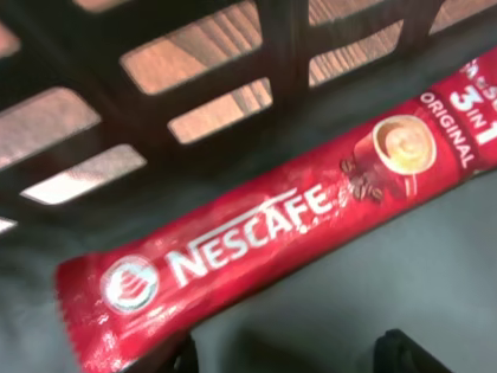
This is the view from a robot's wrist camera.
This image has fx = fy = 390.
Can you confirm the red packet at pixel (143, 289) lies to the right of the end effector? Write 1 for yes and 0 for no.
0
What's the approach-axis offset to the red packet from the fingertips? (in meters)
0.013
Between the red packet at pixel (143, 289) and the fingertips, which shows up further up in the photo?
the red packet at pixel (143, 289)
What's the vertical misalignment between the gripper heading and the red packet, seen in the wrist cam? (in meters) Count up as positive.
0.009
